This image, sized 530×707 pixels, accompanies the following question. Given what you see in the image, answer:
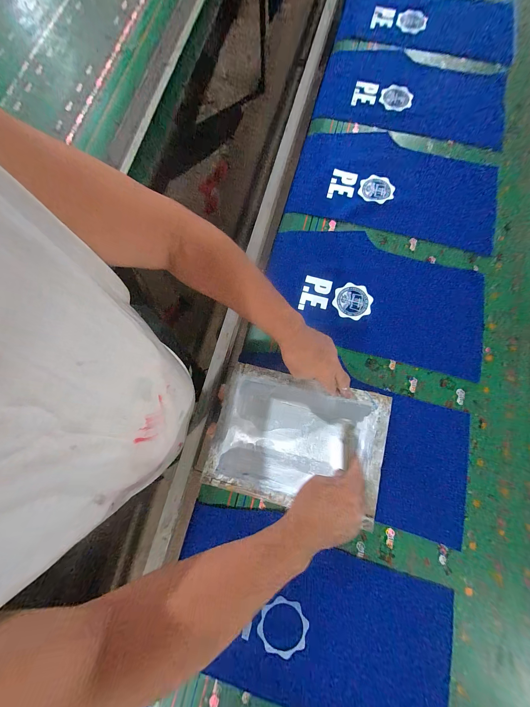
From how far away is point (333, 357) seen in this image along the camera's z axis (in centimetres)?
41.2

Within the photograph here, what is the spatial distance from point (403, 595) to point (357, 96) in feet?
4.15

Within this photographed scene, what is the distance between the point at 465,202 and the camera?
0.63 metres

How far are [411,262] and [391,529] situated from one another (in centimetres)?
60.2

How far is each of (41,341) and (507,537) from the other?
2.657 ft

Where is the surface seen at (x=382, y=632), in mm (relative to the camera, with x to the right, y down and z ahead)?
(215, 510, 430)

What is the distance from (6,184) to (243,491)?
1.619 ft

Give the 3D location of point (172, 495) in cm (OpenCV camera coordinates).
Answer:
(-19.0, 29.0, 48.0)

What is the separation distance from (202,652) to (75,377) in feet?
1.03

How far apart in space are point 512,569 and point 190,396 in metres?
0.70

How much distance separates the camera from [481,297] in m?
0.57

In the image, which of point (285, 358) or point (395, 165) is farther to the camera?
point (395, 165)

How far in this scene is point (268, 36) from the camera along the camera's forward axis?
1.47 meters

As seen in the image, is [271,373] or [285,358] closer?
[285,358]

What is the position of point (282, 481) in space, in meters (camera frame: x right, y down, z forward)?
(0.035, 0.262, 0.482)

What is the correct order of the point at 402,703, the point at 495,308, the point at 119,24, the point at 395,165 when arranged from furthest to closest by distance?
1. the point at 119,24
2. the point at 395,165
3. the point at 495,308
4. the point at 402,703

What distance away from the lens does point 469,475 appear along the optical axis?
48.7 cm

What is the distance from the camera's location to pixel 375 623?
0.44m

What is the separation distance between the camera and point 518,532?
464 millimetres

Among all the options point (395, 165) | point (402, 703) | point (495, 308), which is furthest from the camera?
point (395, 165)

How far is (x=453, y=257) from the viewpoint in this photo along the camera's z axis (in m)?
0.59

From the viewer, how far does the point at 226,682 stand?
0.42 meters

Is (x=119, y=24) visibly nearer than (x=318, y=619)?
No
